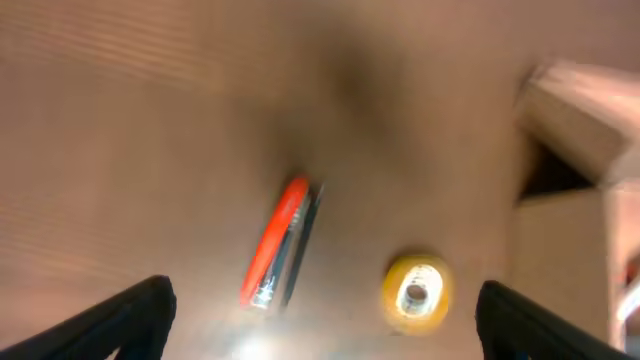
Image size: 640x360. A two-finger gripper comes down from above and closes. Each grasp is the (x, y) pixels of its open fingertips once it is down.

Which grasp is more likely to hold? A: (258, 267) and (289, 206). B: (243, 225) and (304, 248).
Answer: B

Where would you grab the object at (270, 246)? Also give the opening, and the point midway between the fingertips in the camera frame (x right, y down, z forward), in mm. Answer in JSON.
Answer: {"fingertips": [[254, 227], [293, 246]], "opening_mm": 38, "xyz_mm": [-42, 49, 284]}

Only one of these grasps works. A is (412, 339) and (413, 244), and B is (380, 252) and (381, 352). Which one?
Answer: A

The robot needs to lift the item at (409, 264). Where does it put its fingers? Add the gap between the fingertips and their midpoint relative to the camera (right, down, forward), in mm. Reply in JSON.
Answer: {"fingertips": [[401, 335], [435, 250]], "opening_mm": 79, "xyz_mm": [85, 98, 286]}

